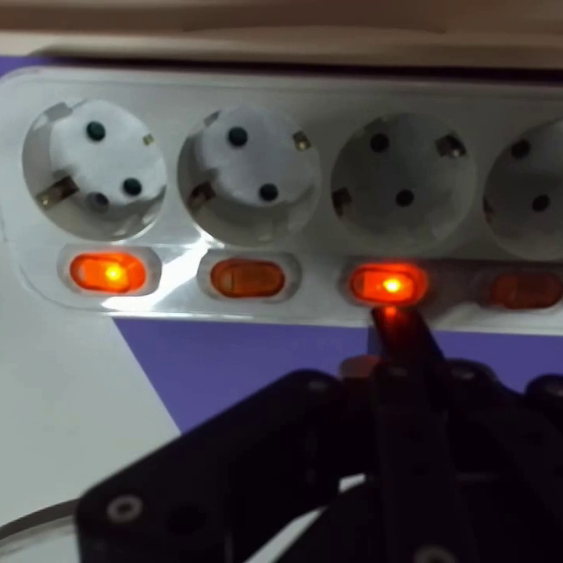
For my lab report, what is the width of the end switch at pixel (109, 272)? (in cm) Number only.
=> 1.3
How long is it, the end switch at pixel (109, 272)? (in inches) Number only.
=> 0.9
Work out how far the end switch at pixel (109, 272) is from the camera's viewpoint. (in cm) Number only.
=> 17.0
